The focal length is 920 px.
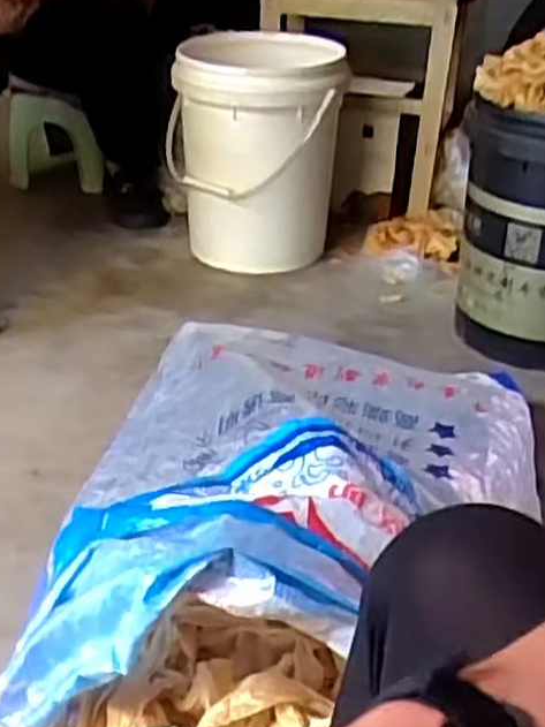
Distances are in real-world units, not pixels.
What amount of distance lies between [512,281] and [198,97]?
607mm

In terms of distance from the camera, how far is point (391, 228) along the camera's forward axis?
1.749 m

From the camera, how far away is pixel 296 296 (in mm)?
1634

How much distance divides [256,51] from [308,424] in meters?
0.981

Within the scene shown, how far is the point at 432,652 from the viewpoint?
16.73 inches

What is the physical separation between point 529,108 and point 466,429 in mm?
467

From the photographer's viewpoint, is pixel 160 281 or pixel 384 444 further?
pixel 160 281

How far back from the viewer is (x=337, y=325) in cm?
155.9

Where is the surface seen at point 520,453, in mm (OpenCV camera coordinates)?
(282, 103, 1049)

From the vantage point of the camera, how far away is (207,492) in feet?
2.853

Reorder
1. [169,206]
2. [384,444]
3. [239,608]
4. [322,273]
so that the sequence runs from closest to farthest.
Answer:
[239,608] < [384,444] < [322,273] < [169,206]

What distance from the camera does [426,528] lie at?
1.485ft

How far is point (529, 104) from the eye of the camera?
125.0 centimetres

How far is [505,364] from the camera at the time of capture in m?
1.418

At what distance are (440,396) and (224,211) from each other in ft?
2.373

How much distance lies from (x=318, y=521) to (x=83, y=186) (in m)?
1.449

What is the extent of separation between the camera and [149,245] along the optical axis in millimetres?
1796

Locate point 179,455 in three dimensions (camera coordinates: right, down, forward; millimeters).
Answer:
(-101, 100, 979)

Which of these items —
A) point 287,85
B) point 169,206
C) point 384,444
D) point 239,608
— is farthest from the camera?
point 169,206

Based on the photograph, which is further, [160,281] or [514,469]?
[160,281]

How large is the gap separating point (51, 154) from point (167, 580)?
164.1cm

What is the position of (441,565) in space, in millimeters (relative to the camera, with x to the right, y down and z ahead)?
(82, 98, 441)
